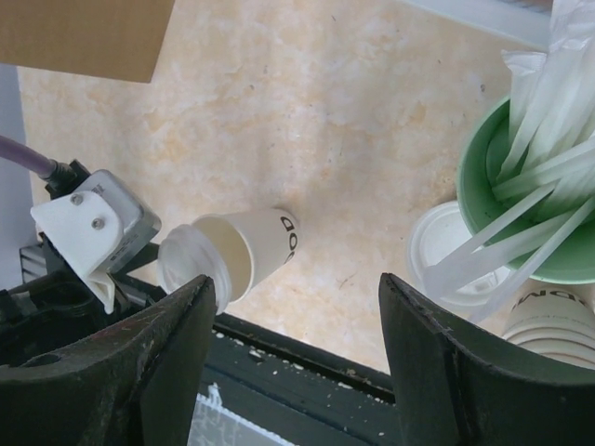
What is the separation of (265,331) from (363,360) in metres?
0.136

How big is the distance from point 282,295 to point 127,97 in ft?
1.133

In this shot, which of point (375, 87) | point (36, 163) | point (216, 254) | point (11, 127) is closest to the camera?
point (36, 163)

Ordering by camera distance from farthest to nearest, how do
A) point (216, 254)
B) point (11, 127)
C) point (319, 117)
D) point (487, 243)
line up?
point (11, 127), point (319, 117), point (216, 254), point (487, 243)

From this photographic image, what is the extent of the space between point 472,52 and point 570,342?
240 mm

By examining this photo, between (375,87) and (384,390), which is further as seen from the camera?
(384,390)

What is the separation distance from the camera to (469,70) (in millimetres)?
340

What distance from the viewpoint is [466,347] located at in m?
0.081

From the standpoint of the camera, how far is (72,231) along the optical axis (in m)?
0.206

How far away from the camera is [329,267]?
1.476 ft

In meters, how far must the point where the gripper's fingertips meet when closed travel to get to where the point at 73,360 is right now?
0.086

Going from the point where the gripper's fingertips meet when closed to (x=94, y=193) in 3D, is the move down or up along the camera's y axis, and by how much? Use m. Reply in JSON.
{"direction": "up", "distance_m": 0.036}

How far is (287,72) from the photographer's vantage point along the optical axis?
0.427 metres

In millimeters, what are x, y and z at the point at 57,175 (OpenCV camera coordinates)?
(-124, -25, 209)

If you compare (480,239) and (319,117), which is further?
(319,117)

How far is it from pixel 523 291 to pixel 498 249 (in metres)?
0.181

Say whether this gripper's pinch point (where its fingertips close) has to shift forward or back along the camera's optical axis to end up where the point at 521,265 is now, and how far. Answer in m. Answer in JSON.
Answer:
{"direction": "forward", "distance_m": 0.062}

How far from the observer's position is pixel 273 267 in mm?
408

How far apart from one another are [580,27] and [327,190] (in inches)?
12.04

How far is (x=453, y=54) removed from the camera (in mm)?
344

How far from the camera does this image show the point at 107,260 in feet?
0.707

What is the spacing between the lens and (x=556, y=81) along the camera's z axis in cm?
15.3

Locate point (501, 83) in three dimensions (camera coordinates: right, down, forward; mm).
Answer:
(170, -117, 330)

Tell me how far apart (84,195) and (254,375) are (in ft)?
1.323

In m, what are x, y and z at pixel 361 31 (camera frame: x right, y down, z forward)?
(0.061, -0.182, 0.379)

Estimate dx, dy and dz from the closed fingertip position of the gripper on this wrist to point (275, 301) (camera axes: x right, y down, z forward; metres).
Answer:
(-0.027, 0.076, 0.351)

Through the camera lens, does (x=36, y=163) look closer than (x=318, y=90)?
Yes
